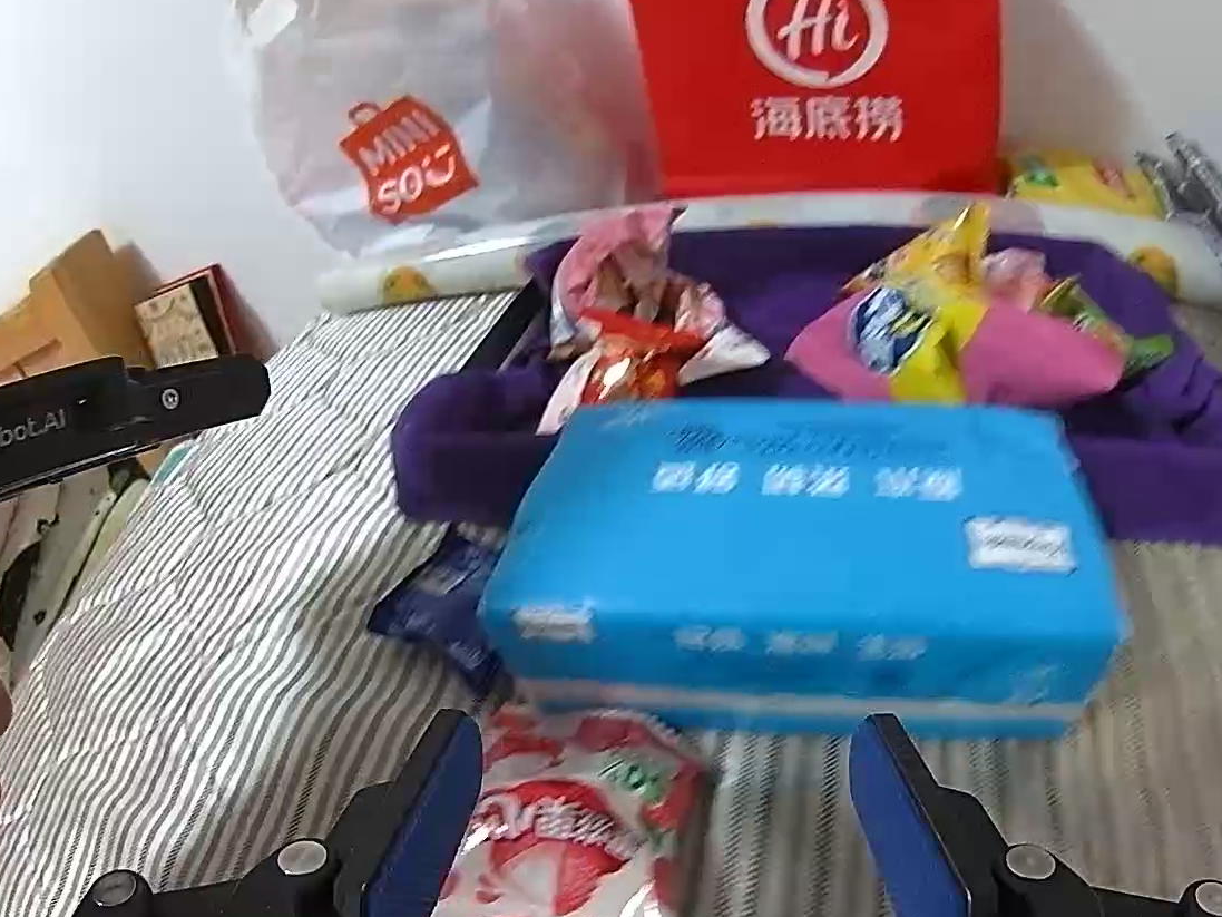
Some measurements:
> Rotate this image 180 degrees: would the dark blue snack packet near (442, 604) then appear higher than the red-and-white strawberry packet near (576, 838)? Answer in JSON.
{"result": "no"}
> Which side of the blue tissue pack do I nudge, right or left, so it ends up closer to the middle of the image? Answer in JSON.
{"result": "right"}
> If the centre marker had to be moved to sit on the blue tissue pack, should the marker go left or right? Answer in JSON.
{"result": "right"}
